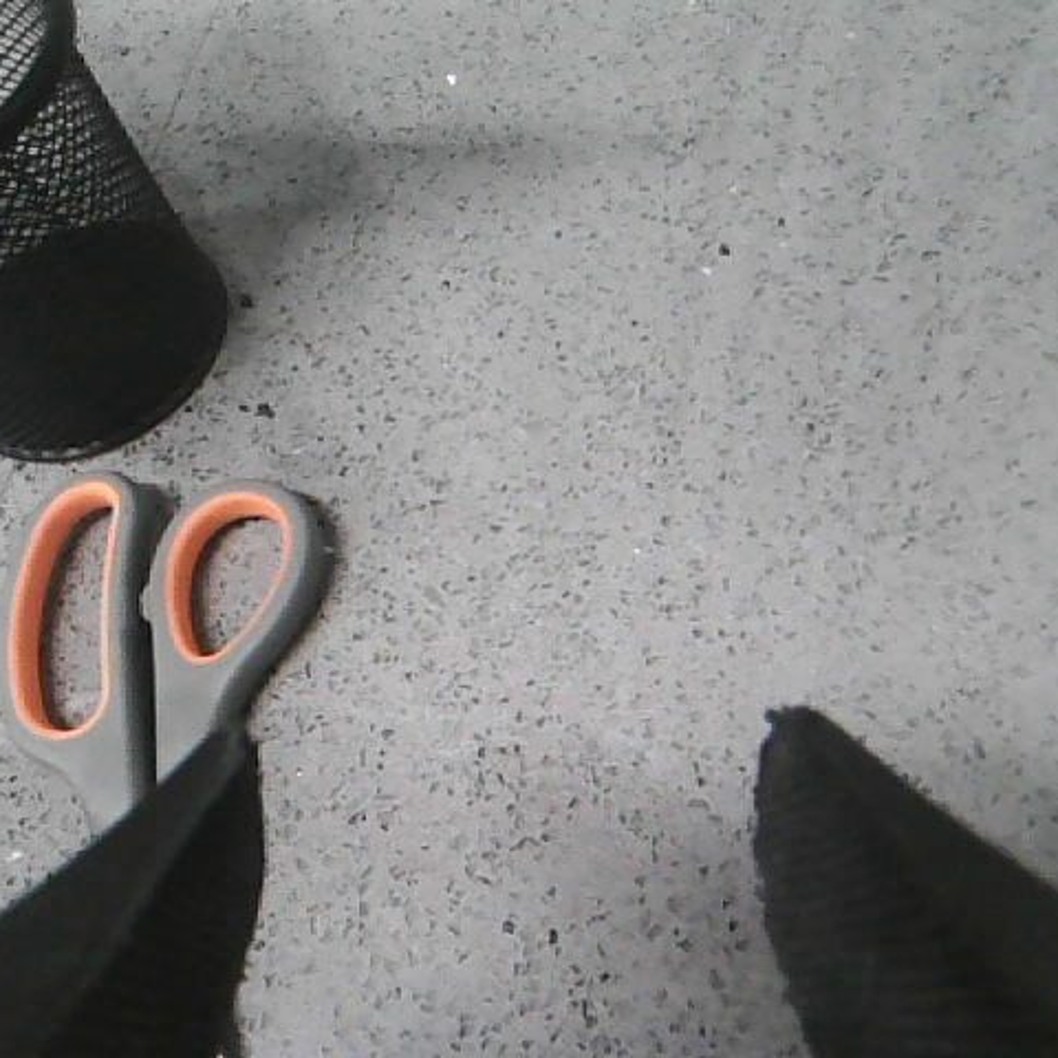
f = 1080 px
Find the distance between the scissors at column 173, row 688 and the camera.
24.0 centimeters.
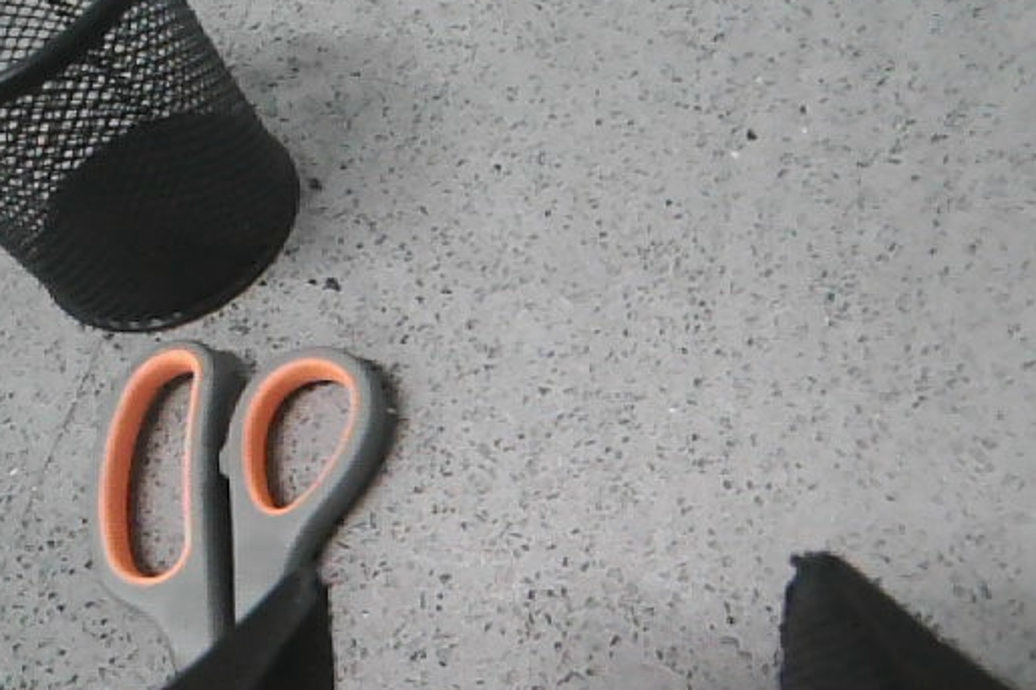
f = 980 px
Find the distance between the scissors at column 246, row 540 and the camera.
24.0 centimeters.
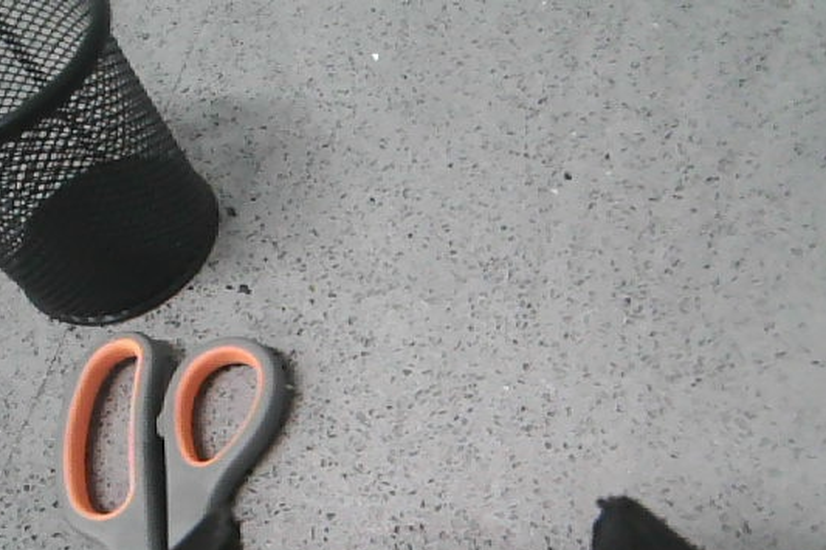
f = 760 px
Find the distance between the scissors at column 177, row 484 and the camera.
24.0 centimeters.
